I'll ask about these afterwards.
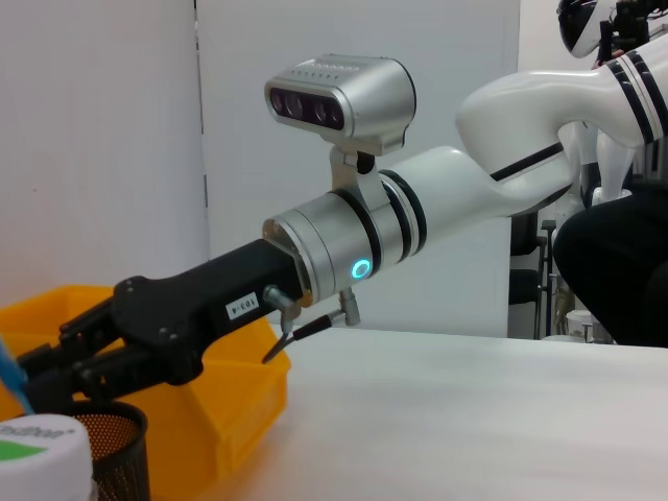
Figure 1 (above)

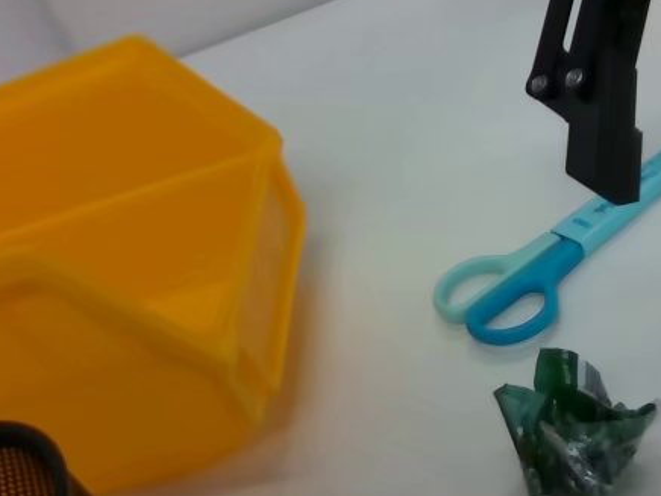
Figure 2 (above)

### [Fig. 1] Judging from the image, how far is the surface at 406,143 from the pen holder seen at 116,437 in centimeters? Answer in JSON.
{"value_cm": 52.9}

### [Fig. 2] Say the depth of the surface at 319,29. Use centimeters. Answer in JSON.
{"value_cm": 62.8}

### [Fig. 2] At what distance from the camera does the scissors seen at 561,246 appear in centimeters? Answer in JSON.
{"value_cm": 34.5}

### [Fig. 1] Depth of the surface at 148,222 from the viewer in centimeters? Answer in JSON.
{"value_cm": 73.5}

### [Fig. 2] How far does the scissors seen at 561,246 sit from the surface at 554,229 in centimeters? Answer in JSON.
{"value_cm": 1.0}

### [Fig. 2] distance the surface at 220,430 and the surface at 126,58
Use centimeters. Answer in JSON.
{"value_cm": 15.3}

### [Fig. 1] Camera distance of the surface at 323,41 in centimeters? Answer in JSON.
{"value_cm": 78.9}

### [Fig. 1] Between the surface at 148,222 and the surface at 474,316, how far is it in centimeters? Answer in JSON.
{"value_cm": 41.4}

